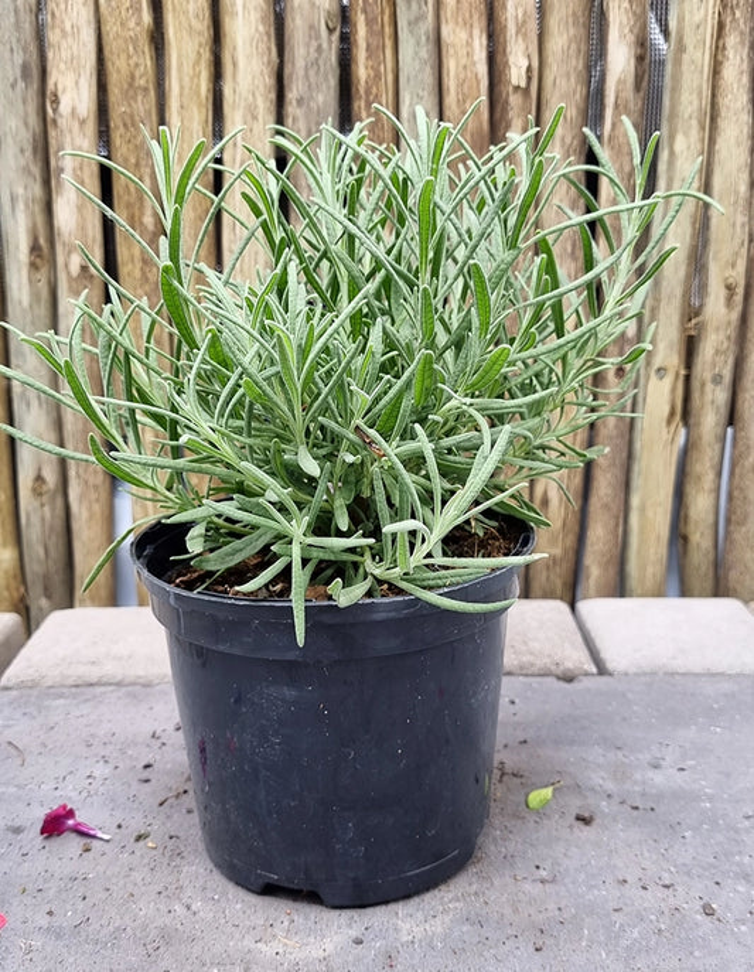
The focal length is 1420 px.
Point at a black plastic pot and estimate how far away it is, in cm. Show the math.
Position in the image: (334, 730)
Edges: (133, 555), (484, 818)
Span in the image = sqrt((484 - 133)**2 + (818 - 555)**2) = 439 px
Physical span ~ 17.9 cm
Distance = focal length * physical span / span in the image = 1420 * 17.9 / 439 = 57.9 cm
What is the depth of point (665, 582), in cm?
94.3
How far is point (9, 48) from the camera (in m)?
0.85
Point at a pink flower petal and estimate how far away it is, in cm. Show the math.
Position in the image: (68, 824)
Edges: (44, 818), (108, 835)
Span in the image = sqrt((108 - 44)**2 + (835 - 818)**2) = 66 px
Physical span ~ 3.0 cm
Distance = focal length * physical span / span in the image = 1420 * 3.0 / 66 = 64.5 cm
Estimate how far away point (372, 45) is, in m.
0.85
